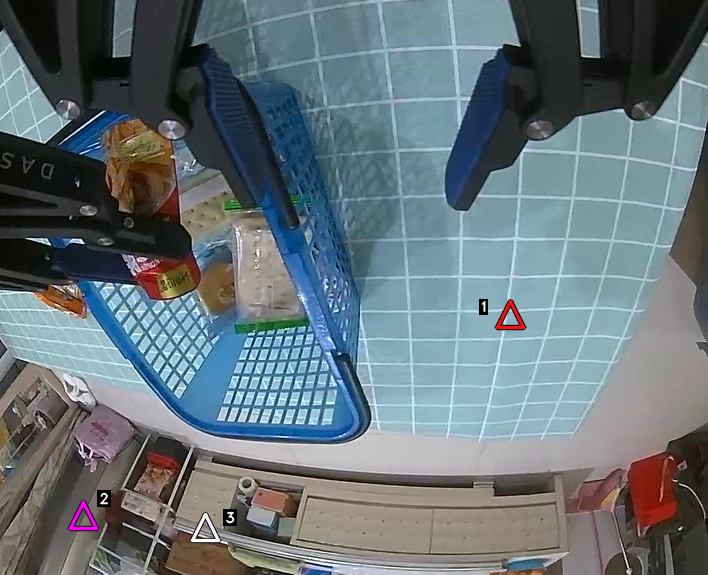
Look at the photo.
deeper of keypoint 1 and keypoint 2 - Keypoint 2.
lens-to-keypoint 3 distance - 1282 millimetres.
